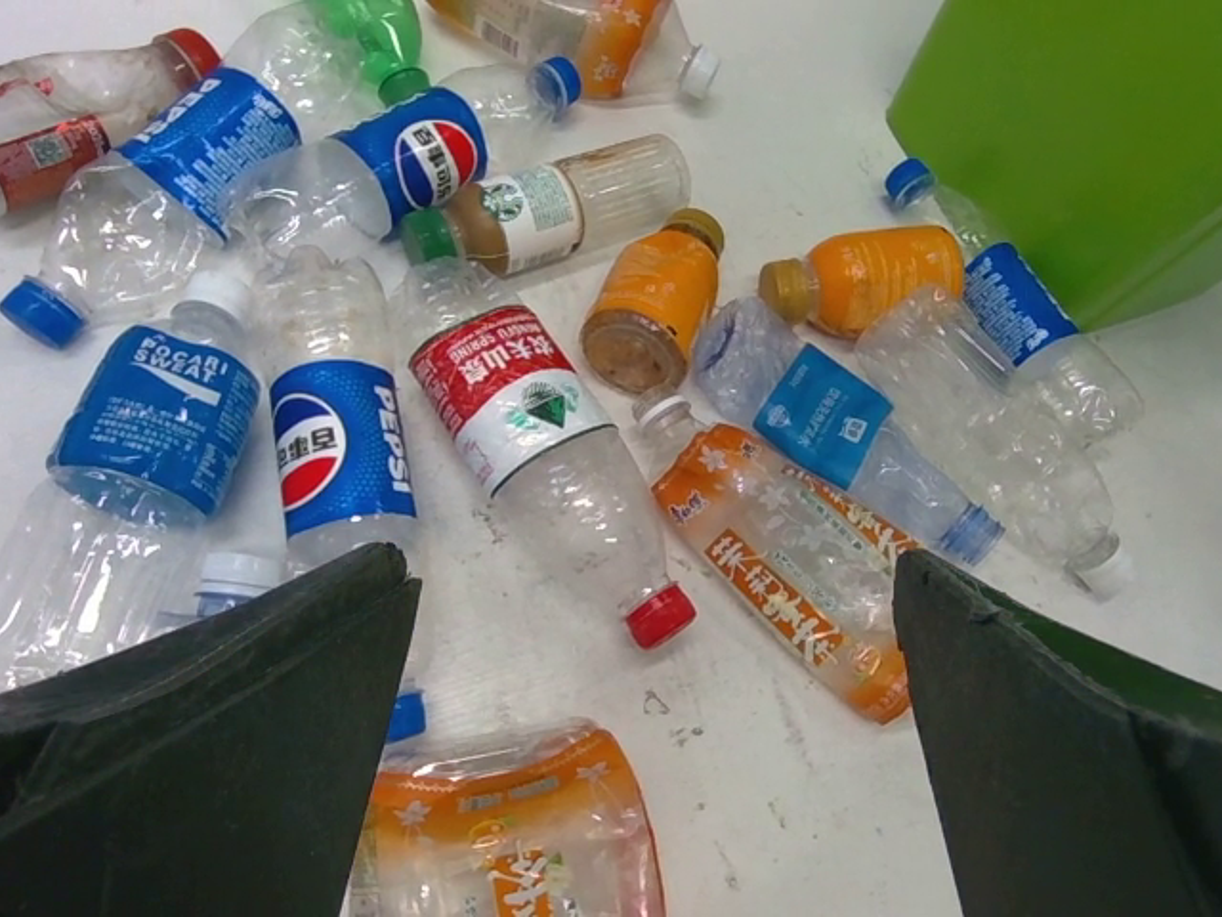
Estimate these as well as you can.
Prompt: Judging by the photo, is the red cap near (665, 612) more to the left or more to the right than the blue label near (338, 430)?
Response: right

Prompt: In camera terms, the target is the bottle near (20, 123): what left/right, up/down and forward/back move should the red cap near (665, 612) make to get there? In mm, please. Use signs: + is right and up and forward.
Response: (-309, 231, 7)

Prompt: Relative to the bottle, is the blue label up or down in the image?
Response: down

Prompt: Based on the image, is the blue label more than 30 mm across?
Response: Yes.

